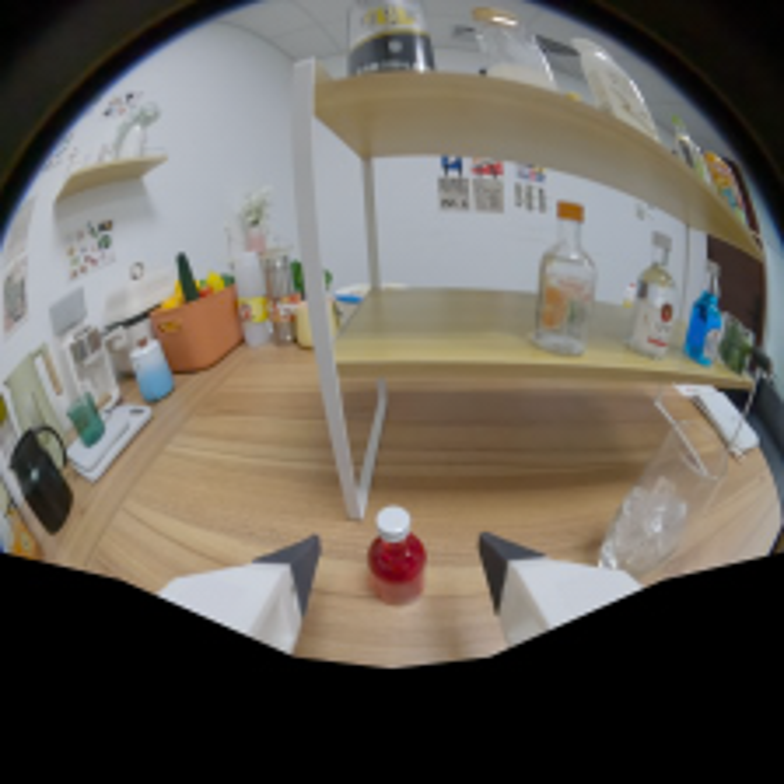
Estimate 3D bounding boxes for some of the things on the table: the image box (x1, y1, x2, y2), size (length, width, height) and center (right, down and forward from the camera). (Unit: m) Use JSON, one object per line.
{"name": "small red bottle", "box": [368, 508, 427, 606], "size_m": [0.033, 0.025, 0.099], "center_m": [0.003, 0.113, 0.169]}

